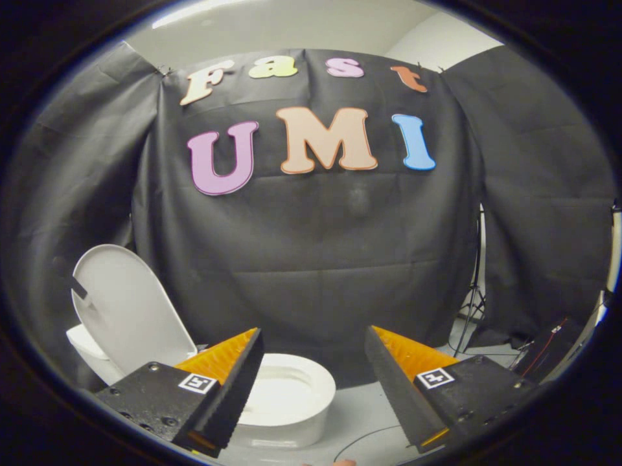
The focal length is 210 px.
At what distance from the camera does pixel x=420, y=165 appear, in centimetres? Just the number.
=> 65.2
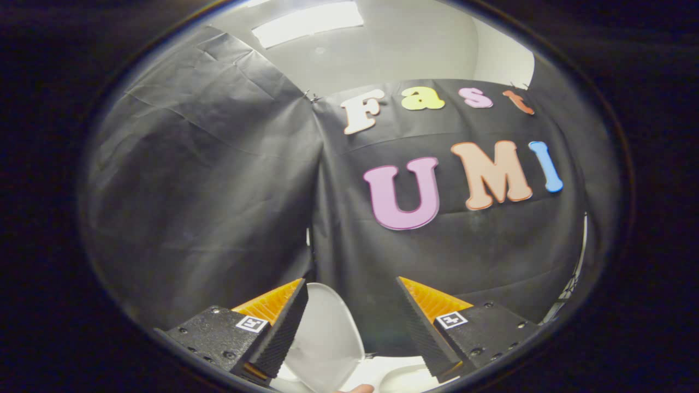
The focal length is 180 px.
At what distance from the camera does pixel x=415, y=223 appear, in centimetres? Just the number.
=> 57.9
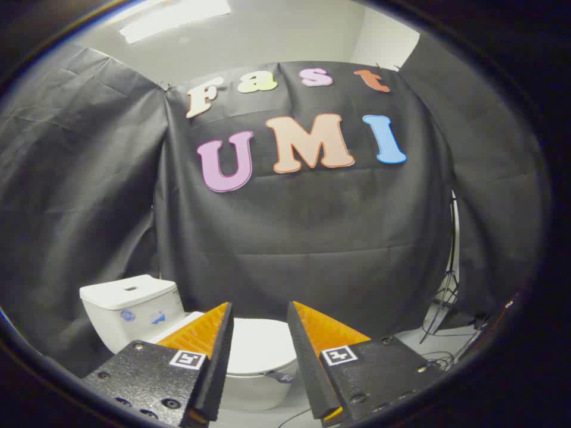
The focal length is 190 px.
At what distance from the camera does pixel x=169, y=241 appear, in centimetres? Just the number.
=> 73.1
